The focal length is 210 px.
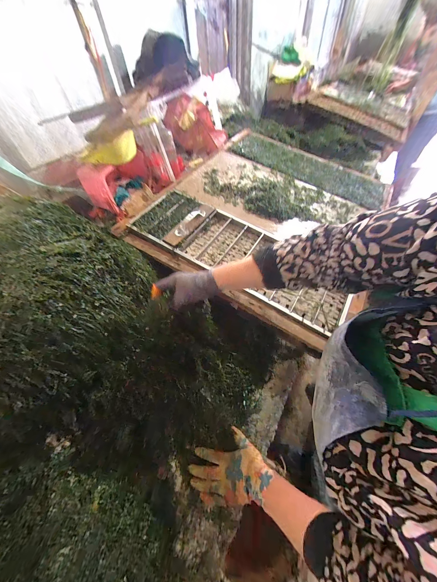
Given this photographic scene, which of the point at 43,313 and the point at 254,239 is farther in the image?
the point at 254,239

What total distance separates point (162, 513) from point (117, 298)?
0.476 meters

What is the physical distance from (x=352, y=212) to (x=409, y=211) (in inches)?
26.64

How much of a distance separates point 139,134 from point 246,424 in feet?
3.802

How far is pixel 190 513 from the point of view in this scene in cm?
42.0

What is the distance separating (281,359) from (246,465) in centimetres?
27.7

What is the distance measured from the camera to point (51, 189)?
2.852 ft

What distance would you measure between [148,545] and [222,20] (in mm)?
2566

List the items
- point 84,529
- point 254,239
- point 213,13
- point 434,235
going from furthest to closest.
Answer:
point 213,13 → point 254,239 → point 84,529 → point 434,235

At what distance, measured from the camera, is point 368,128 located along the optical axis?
1867 millimetres

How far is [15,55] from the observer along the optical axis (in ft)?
2.449

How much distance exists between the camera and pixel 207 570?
0.375 m

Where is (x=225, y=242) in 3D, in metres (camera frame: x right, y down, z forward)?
(0.024, -0.164, 0.731)

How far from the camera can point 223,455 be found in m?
0.454

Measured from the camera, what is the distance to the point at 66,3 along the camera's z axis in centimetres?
78.6

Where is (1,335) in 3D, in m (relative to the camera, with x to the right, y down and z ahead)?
(-0.423, 0.088, 0.418)

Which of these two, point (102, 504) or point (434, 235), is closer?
point (434, 235)

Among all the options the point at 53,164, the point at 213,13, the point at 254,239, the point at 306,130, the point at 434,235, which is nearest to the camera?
the point at 434,235

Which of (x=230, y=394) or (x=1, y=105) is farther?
(x=1, y=105)

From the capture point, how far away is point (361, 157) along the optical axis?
5.247ft

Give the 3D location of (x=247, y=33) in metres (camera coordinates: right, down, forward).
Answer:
(0.215, -1.894, 1.640)

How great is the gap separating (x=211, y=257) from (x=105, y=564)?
2.287 ft

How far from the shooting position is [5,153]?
791 mm
